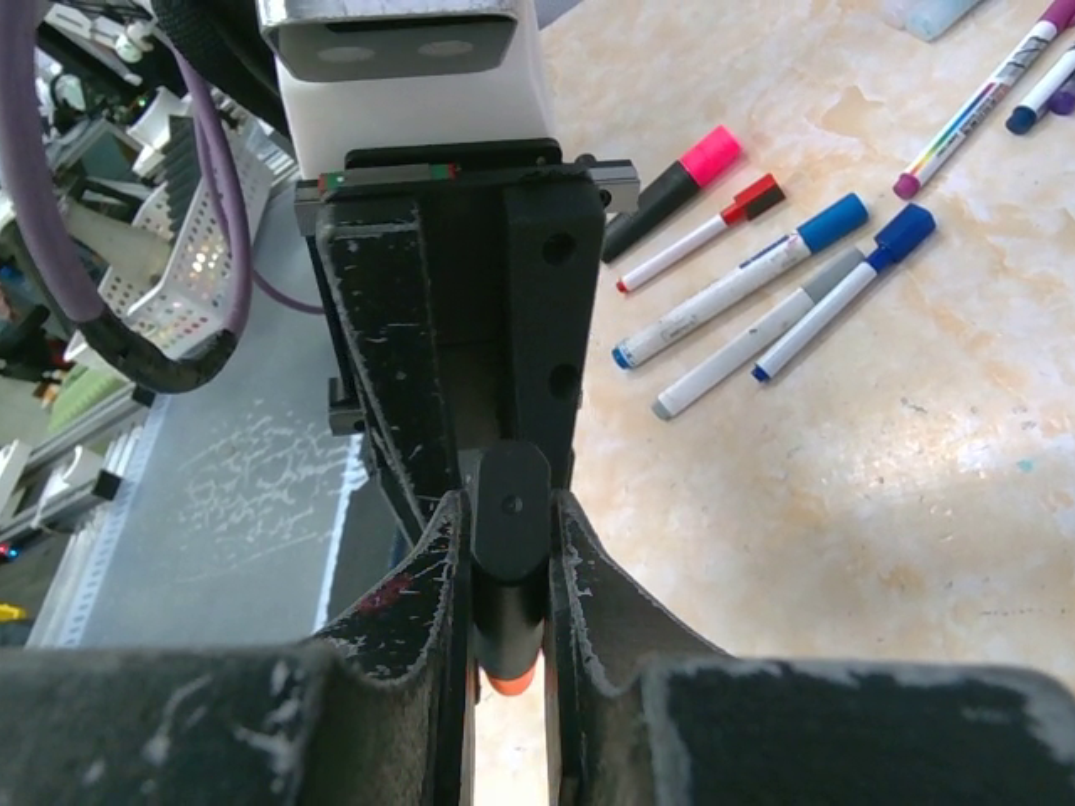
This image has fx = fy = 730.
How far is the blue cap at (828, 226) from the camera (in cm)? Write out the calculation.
Real span ≈ 3.1 cm
Edges: (805, 242), (862, 204)
Span in pixels = √((862 − 805)² + (242 − 204)²) = 69 px
Depth = focal length × real span ÷ span in pixels = 730 × 3.1 ÷ 69 = 32.8 cm
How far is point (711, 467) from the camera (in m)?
0.34
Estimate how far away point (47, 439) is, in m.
0.92
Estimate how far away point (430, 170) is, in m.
0.16
